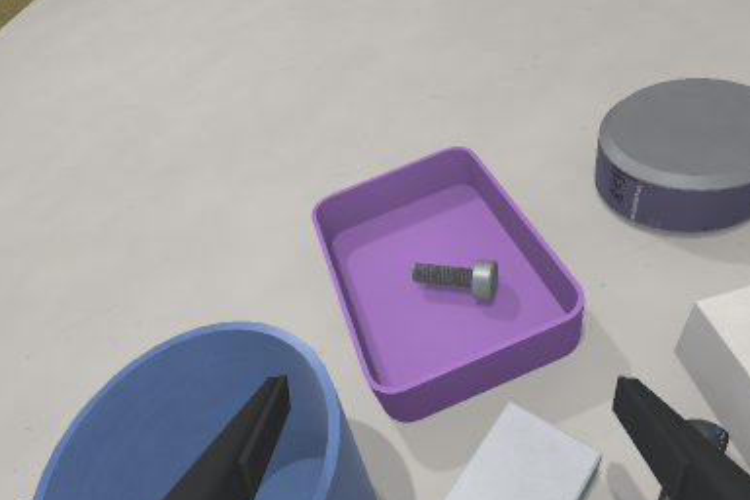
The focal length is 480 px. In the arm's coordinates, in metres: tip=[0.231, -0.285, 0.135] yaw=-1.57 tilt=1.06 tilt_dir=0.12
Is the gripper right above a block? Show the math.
Block: at (516, 499)
Spot straight below the gripper: (476, 464)
Offset right in the image ~ 0.012 m
Offset up in the image ~ -0.012 m
Image right, in the arm's axes = (cos(yaw), sin(yaw)) = (cos(-1.57), sin(-1.57)) = (0.001, -1.000)
Image up, in the arm's axes = (-sin(yaw), cos(yaw)) = (1.000, 0.001)
Move = offset right * image right + offset up * image up = 0.012 * (0.001, -1.000) + (-0.012) * (1.000, 0.001) = (-0.012, -0.012) m
New position = tip + move = (0.231, -0.285) + (-0.012, -0.012) = (0.219, -0.297) m
Distance to move = sqrt((-0.012)**2 + (-0.012)**2) = 0.017 m
Lined up (within 0.02 m)? 0.017 < 0.02, so yes
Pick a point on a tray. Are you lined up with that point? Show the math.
Tray: at (432, 317)
Spot straight below the gripper: (476, 464)
Offset right in the image ~ -0.017 m
Offset up in the image ~ 0.079 m
Image right, in the arm's axes = (cos(yaw), sin(yaw)) = (cos(-1.57), sin(-1.57)) = (0.001, -1.000)
Image up, in the arm's axes = (-sin(yaw), cos(yaw)) = (1.000, 0.001)
Move = offset right * image right + offset up * image up = -0.017 * (0.001, -1.000) + 0.079 * (1.000, 0.001) = (0.079, 0.017) m
New position = tip + move = (0.231, -0.285) + (0.079, 0.017) = (0.310, -0.268) m
Distance to move = sqrt(0.079**2 + 0.017**2) = 0.081 m
Lined up (within 0.02 m)? 0.081 >= 0.02, so no
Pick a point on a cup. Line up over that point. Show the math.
Cup: at (166, 438)
Spot straight below the gripper: (476, 464)
Offset right in the image ~ -0.099 m
Offset up in the image ~ 0.005 m
Image right, in the arm's axes = (cos(yaw), sin(yaw)) = (cos(-1.57), sin(-1.57)) = (0.001, -1.000)
Image up, in the arm's axes = (-sin(yaw), cos(yaw)) = (1.000, 0.001)
Move = offset right * image right + offset up * image up = -0.099 * (0.001, -1.000) + 0.005 * (1.000, 0.001) = (0.005, 0.099) m
New position = tip + move = (0.231, -0.285) + (0.005, 0.099) = (0.236, -0.186) m
Distance to move = sqrt(0.005**2 + 0.099**2) = 0.099 m
Lined up already (within 0.02 m)? 0.099 >= 0.02, so no
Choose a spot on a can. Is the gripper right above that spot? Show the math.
Can: at (694, 155)
Spot straight below the gripper: (476, 464)
Offset right in the image ~ 0.109 m
Offset up in the image ~ 0.127 m
Image right, in the arm's axes = (cos(yaw), sin(yaw)) = (cos(-1.57), sin(-1.57)) = (0.001, -1.000)
Image up, in the arm's axes = (-sin(yaw), cos(yaw)) = (1.000, 0.001)
Move = offset right * image right + offset up * image up = 0.109 * (0.001, -1.000) + 0.127 * (1.000, 0.001) = (0.127, -0.109) m
New position = tip + move = (0.231, -0.285) + (0.127, -0.109) = (0.358, -0.394) m
Distance to move = sqrt(0.127**2 + (-0.109)**2) = 0.167 m
Lined up (within 0.02 m)? 0.167 >= 0.02, so no
